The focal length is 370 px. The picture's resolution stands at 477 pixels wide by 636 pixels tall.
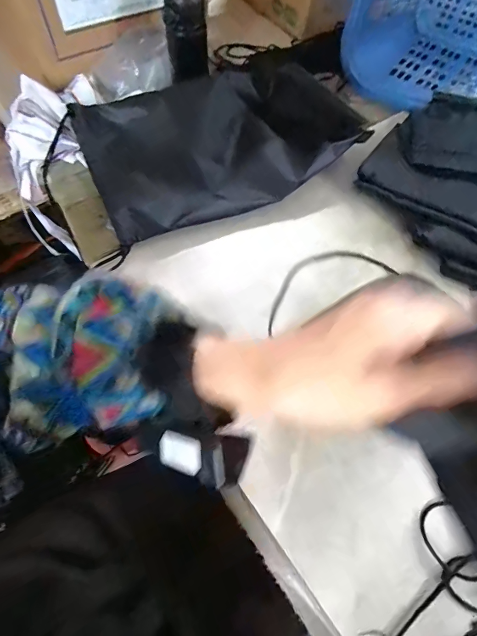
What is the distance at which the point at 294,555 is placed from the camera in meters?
0.342

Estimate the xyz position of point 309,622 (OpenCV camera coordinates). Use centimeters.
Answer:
(7.8, 33.2, 41.3)

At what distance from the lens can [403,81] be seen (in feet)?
2.225

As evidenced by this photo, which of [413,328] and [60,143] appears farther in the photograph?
[60,143]

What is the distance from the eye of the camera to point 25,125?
550 millimetres

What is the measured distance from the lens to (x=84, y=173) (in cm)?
55.3

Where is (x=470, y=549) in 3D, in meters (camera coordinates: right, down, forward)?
(0.210, 0.208, 0.338)

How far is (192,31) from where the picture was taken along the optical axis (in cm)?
55.1

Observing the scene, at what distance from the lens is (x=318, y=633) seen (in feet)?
1.332

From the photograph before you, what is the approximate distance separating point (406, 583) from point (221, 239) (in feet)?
1.369

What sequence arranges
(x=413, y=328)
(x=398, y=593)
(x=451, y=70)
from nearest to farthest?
(x=413, y=328), (x=398, y=593), (x=451, y=70)

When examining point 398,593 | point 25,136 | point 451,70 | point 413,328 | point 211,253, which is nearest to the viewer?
point 413,328

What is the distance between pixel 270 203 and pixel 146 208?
170 mm

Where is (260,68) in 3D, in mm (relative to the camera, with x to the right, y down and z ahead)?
(37, -415, 598)

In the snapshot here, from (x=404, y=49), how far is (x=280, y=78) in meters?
0.328

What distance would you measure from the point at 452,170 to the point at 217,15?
0.597 meters

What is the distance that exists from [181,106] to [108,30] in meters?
0.157

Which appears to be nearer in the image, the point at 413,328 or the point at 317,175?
the point at 413,328

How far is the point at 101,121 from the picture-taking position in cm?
54.6

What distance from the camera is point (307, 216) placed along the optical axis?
52.3 centimetres

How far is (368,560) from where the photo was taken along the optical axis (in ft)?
1.116

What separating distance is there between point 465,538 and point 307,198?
0.427 meters

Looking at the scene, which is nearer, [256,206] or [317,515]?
[317,515]
